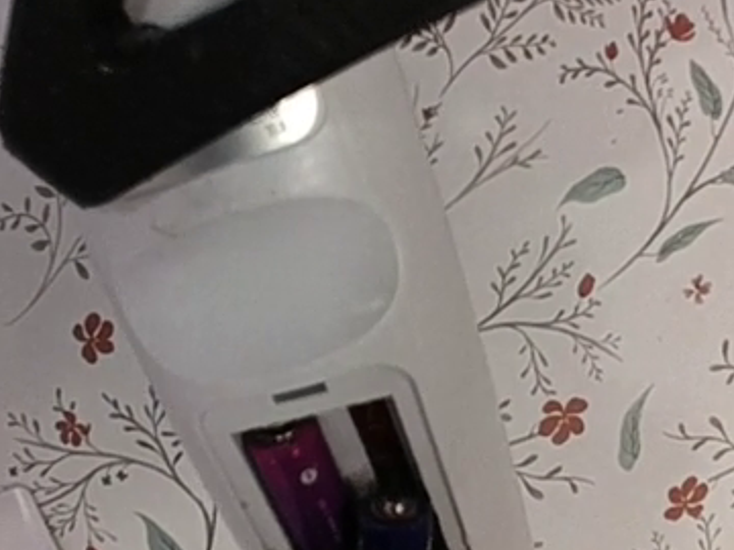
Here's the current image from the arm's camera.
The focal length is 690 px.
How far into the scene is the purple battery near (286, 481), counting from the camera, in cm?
8.8 cm
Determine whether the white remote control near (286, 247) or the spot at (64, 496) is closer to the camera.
the white remote control near (286, 247)
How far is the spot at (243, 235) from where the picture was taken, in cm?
7.3 cm
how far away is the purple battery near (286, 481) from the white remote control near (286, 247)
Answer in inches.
1.3 in
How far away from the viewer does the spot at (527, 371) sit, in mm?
237 mm
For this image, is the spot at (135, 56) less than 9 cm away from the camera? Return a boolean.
true
